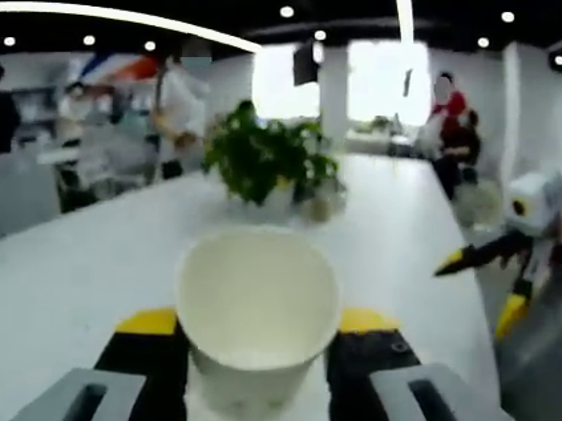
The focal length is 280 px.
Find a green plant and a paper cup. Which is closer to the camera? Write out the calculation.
Green plant: pixel (259, 156), depth ≈ 69.7 cm
Paper cup: pixel (259, 292), depth ≈ 12.0 cm
Compare the depths: 12.0 < 69.7
Closer: paper cup
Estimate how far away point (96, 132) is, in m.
2.35
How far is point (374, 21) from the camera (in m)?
3.81
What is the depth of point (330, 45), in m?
4.60
